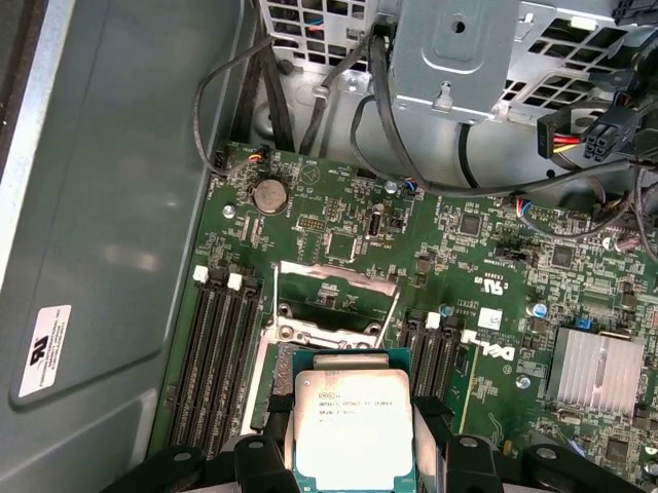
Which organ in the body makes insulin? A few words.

the pancreas

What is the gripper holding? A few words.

a computer processor (CPU)

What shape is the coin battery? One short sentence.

The coin battery is round and flat.

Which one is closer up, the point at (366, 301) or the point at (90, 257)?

The point at (90, 257).

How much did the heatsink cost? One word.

Unknown

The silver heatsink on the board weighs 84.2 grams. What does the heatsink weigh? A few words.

84.2 grams

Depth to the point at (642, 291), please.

9.5 in.

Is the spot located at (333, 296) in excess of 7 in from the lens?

Yes.

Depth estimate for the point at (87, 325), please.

6.4 in.

